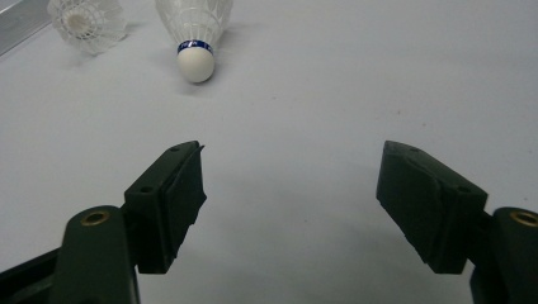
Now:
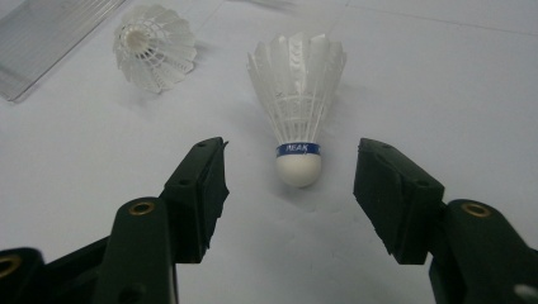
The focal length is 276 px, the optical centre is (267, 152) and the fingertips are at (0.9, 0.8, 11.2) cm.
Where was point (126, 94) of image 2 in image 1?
[66, 61]
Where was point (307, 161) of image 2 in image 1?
[201, 53]
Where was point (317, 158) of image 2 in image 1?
[210, 55]
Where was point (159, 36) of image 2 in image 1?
[96, 16]
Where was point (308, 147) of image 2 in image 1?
[201, 44]
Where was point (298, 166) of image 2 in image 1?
[193, 57]
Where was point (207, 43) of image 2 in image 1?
[138, 21]
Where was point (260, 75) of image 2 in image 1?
[164, 4]
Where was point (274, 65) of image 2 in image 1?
out of view
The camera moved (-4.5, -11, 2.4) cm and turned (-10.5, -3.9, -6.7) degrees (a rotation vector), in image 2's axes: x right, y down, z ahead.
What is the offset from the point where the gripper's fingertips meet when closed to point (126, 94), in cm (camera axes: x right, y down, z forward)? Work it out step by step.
Match in image 1: (66, 61)
Lens distortion: small
With the camera's turn undone = (66, 61) rotated by (10.5, 3.9, 6.7) degrees = (93, -17)
Disparity in y = -17 - 94 = -111 px
Pixels from centre = -17 - 152 = -169 px
Depth = (focal length × move down - pixels from centre × move ahead) / disparity = (276 × (-11) - (-169) × 2.4) / (-111) = (-3036 - (-405.6)) / (-111) = -2630.4 / (-111) = 23.7 cm
Right of the camera ≈ -12.2 cm
Down from the camera ≈ -5.1 cm
From the fingertips = (right, down, depth) - fingertips = (-12.2, -5.1, 23.7) - (0.9, 0.8, 11.2) = (-13.1, -5.9, 12.5) cm
If I closed now, would that point be between the fingertips? no
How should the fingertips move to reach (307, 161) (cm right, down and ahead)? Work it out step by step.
Match in image 1: (201, 53)
Lens distortion: small
With the camera's turn undone = (201, 53) rotated by (10.5, 3.9, 6.7) degrees = (231, -14)
Disparity in y = -14 - 161 = -175 px
Pixels from centre = -14 - 152 = -166 px
Depth = (focal length × move down - pixels from centre × move ahead) / disparity = (276 × (-11) - (-166) × 2.4) / (-175) = (-3036 - (-398.4)) / (-175) = -2637.6 / (-175) = 15.1 cm
Right of the camera = (x - centre x) × depth / focal length = (307 - 267) × 15.1 / 276 = 2.2 cm
Down from the camera = (y - centre y) × depth / focal length = (161 - 152) × 15.1 / 276 = 0.5 cm
From the fingertips = (right, down, depth) - fingertips = (2.2, 0.5, 15.1) - (0.9, 0.8, 11.2) = (1.3, -0.3, 3.9) cm
If I closed now, would that point be between the fingertips? no
